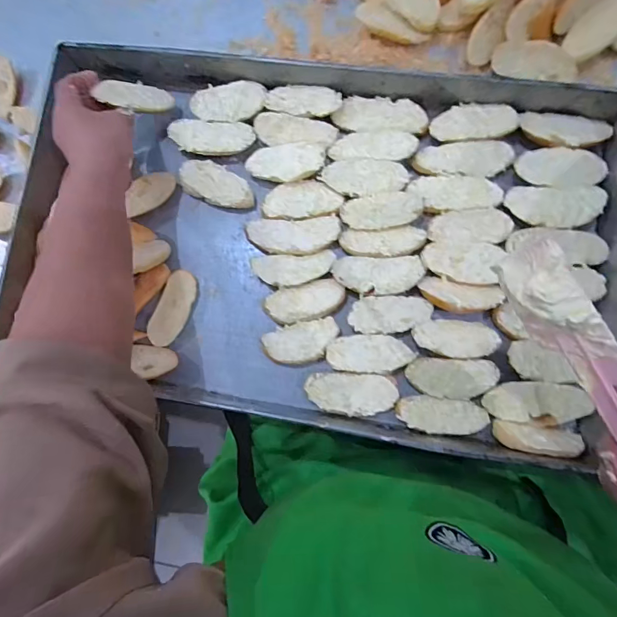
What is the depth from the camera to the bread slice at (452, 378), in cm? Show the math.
Edges: (404, 374), (500, 378)
Actual span across the line of sight: about 9.5 cm
Span in the image = sqrt((500 - 404)^2 + (378 - 374)^2) = 96 px
Focal length: about 400 px
Distance from the camera = focal length * actual span / span in the image = 400 * 9.5 / 96 = 39.6 cm
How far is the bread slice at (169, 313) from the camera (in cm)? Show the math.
Edges: (190, 272), (155, 346)
Actual span across the line of sight: about 9.1 cm
Span in the image = sqrt((190 - 155)^2 + (346 - 272)^2) = 82 px
Distance from the camera = focal length * actual span / span in the image = 400 * 9.1 / 82 = 44.4 cm
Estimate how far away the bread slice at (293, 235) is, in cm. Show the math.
Edges: (246, 235), (341, 230)
Actual span across the line of sight: about 10.6 cm
Span in the image = sqrt((341 - 246)^2 + (235 - 230)^2) = 95 px
Distance from the camera = focal length * actual span / span in the image = 400 * 10.6 / 95 = 44.6 cm
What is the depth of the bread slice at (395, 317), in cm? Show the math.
Edges: (347, 315), (432, 315)
Actual span across the line of sight: about 8.7 cm
Span in the image = 432 - 347 = 85 px
Distance from the camera = focal length * actual span / span in the image = 400 * 8.7 / 85 = 40.9 cm
